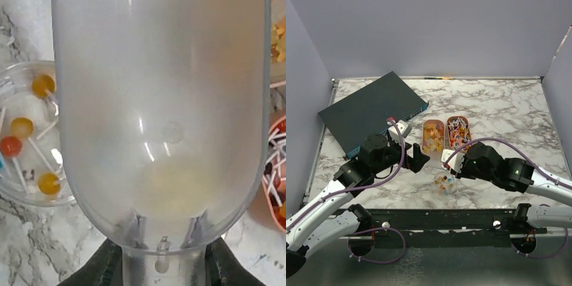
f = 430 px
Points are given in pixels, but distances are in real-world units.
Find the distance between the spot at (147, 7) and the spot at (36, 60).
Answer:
~18.9 cm.
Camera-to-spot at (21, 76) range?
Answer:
~29.9 cm.
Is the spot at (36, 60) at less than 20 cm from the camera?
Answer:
Nope.
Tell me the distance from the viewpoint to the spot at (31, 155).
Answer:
~29.3 cm.
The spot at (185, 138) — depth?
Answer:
~12.7 cm.
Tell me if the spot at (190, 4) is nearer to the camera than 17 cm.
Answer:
Yep.
